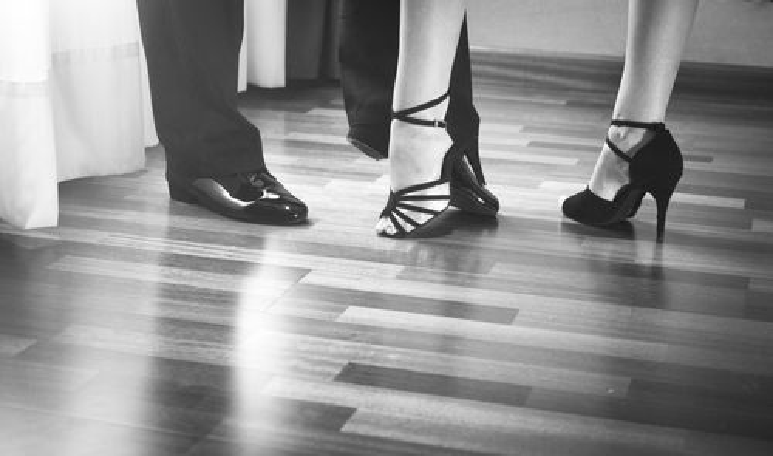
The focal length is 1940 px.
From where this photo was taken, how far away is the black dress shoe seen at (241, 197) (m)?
3.000
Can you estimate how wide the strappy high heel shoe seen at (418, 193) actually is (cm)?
8.9
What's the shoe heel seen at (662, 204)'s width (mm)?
17
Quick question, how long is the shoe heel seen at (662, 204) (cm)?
8.5
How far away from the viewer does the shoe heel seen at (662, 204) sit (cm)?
293.2
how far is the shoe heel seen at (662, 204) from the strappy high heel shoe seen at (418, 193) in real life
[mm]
371
